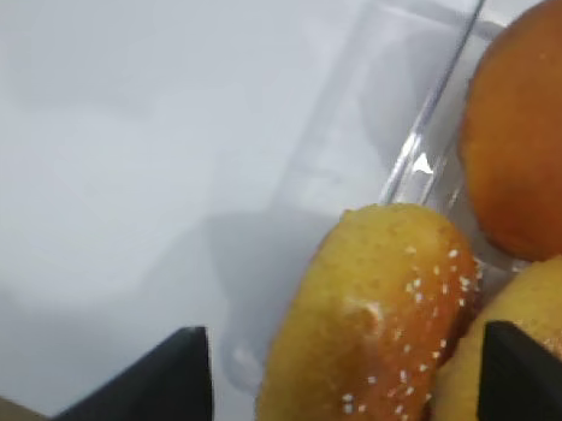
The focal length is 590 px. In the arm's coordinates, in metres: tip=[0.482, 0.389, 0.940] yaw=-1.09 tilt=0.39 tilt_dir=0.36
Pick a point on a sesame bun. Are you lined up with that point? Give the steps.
Sesame bun: pixel (364, 348)
Where the gripper would land: (337, 363)
Offset right in the picture: about 0.007 m
Offset up in the picture: about 0.004 m
Picture right, in the arm's axes = (cos(yaw), sin(yaw)) = (cos(-1.09), sin(-1.09)) = (0.462, -0.887)
Picture up, in the arm's axes = (-sin(yaw), cos(yaw)) = (0.887, 0.462)
Move = offset right * picture right + offset up * picture up = 0.007 * (0.462, -0.887) + 0.004 * (0.887, 0.462) = (0.007, -0.004) m
Goal = tip + move = (0.482, 0.389) + (0.007, -0.004) = (0.489, 0.385) m
Length of the move = sqrt(0.007^2 + (-0.004)^2) = 0.008 m
Lined up (within 0.02 m)? 0.008 < 0.02, so yes
